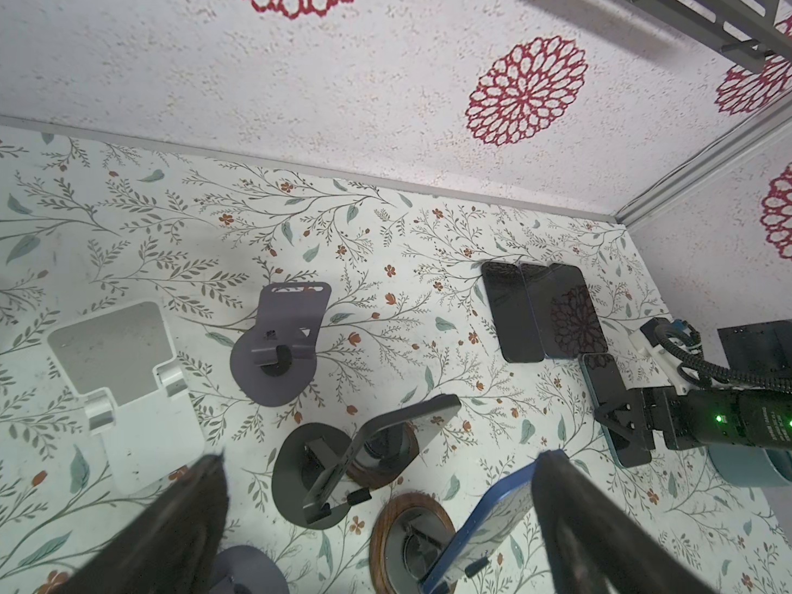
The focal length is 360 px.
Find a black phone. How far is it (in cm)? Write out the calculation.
Location: (501, 276)
Endpoints: (497, 262), (525, 362)
Size in pixels = √((525 - 497)² + (362 - 262)²) = 104 px
Actual size ≈ 14.2 cm
Distance from the camera = focal length × actual size / size in pixels = 360 × 14.2 / 104 = 49.2 cm
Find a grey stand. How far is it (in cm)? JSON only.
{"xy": [273, 351], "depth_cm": 32.5}
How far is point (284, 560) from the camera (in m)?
0.302
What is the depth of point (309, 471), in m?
0.331
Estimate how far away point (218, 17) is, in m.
0.358
